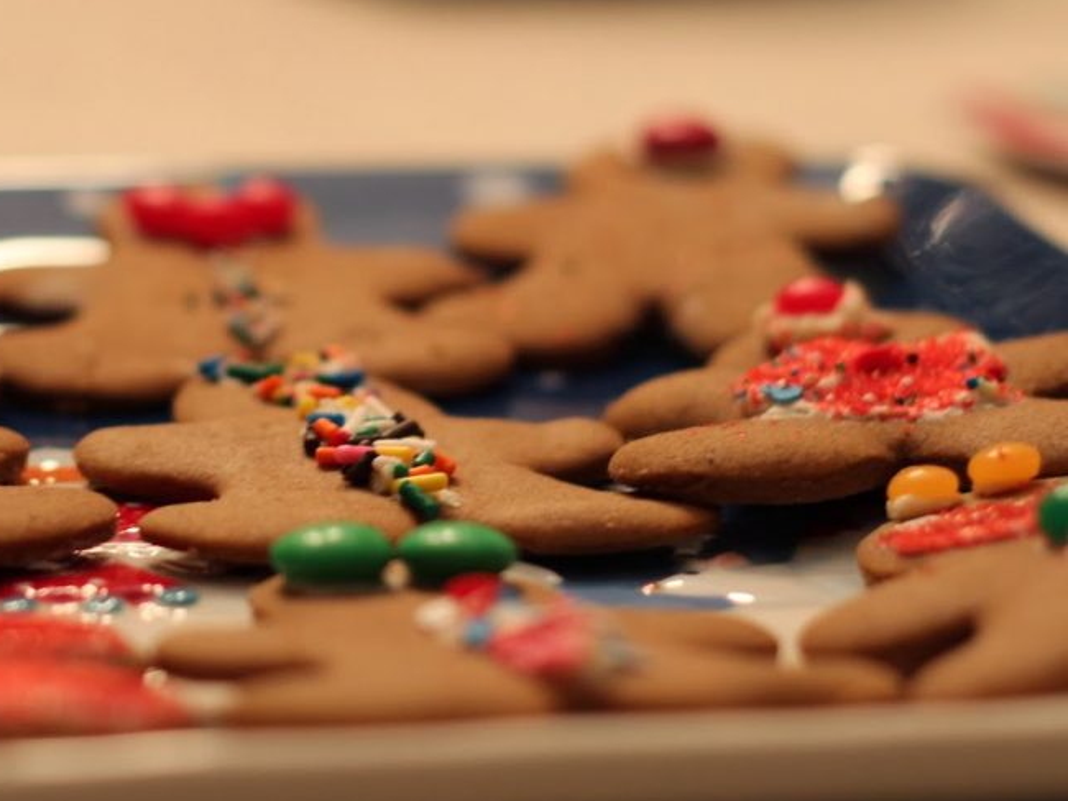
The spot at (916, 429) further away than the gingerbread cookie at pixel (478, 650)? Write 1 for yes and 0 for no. 1
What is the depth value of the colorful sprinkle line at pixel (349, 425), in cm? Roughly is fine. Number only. 48
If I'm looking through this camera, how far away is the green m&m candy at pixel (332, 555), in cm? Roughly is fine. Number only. 43
